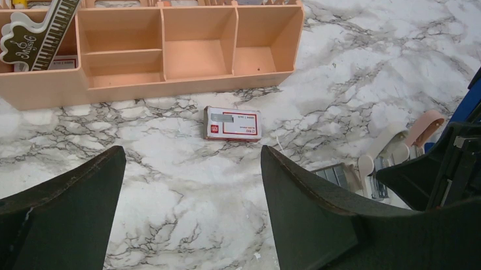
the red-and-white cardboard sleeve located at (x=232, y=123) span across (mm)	37
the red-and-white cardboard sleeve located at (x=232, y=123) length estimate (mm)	70
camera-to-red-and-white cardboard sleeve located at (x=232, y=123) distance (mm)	341
